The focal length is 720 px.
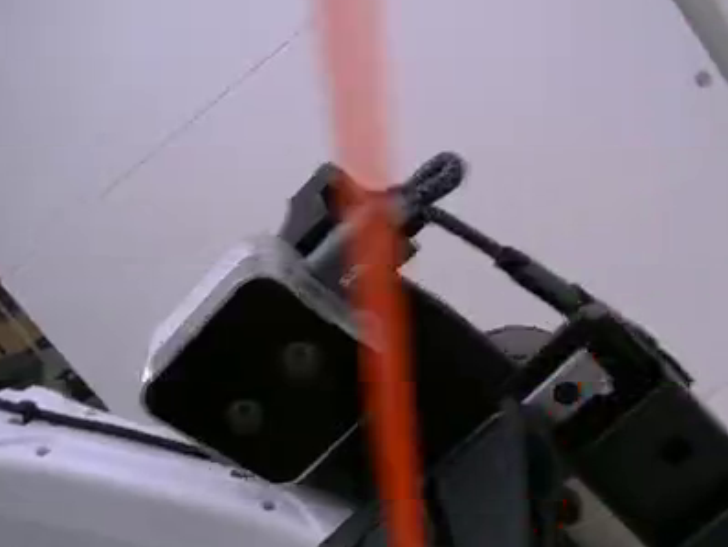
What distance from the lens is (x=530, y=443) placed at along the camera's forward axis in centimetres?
14.2

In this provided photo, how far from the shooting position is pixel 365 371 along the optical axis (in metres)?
0.151

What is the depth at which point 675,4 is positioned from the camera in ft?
2.549

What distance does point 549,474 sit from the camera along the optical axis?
13.8 centimetres

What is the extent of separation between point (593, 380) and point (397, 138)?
0.652 meters

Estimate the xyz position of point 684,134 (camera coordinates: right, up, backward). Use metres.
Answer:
(0.351, 0.151, -0.784)

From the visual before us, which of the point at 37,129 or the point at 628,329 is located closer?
the point at 628,329

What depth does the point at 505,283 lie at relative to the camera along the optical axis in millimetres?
800

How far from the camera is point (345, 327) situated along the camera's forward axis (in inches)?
5.77

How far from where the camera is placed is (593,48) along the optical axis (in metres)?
0.777

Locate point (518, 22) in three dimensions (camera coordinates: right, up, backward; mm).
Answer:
(163, 263, -776)

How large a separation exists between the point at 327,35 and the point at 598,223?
35.5 cm

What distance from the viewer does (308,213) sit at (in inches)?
6.56

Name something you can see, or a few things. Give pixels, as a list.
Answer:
- strap [378, 344]

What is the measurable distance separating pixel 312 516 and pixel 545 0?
26.42 inches

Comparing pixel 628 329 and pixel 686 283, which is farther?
pixel 686 283

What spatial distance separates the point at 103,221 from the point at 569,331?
0.724 metres
